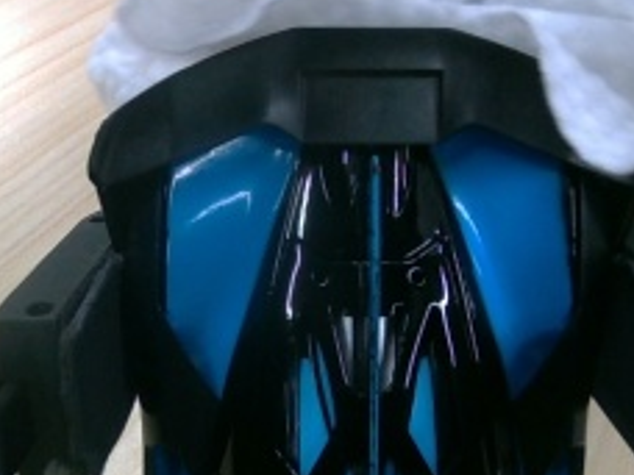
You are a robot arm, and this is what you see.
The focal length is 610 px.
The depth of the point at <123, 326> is 80 millimeters.
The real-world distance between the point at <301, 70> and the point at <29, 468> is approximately 56 millimeters.
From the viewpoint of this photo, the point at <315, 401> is 79 millimeters away.
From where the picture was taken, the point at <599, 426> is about 192 millimeters away.
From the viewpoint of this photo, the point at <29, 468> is 70 millimeters away.
